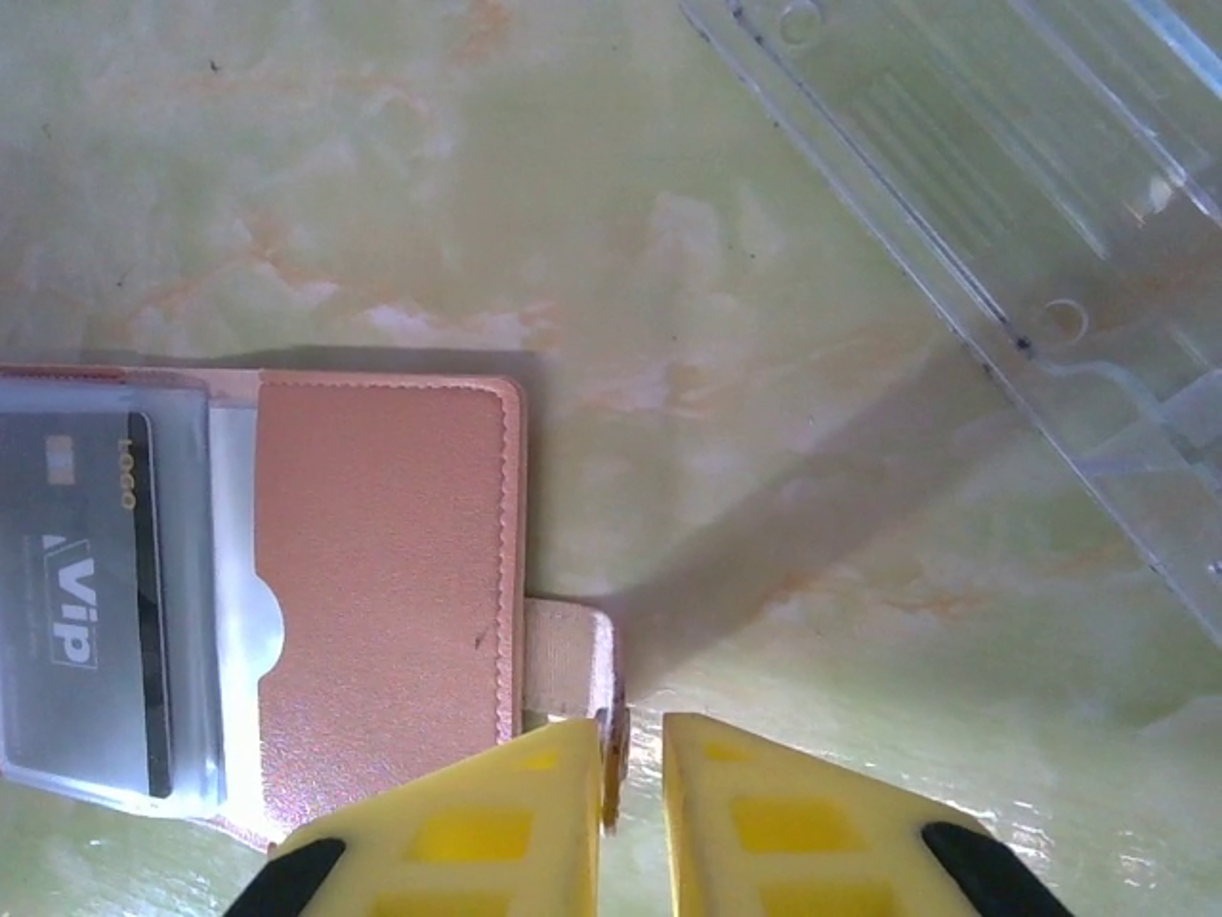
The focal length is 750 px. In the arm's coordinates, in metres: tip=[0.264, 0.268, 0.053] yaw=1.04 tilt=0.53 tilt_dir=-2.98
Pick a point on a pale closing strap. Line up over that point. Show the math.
Pale closing strap: at (571, 660)
Spot straight below the gripper: (708, 658)
Gap right in the picture ≈ -0.026 m
Gap up in the picture ≈ -0.001 m
Picture right, in the arm's axes = (cos(yaw), sin(yaw)) = (cos(1.04), sin(1.04)) = (0.506, 0.862)
Picture up, in the arm's axes = (-sin(yaw), cos(yaw)) = (-0.862, 0.506)
Move = gap right × picture right + gap up × picture up = -0.026 × (0.506, 0.862) + (-0.001) × (-0.862, 0.506) = (-0.012, -0.023) m
New position = tip + move = (0.264, 0.268) + (-0.012, -0.023) = (0.252, 0.245) m
Distance to move = √((-0.012)² + (-0.023)²) = 0.026 m
Lined up already (within 0.02 m)? 0.026 ≥ 0.02, so no
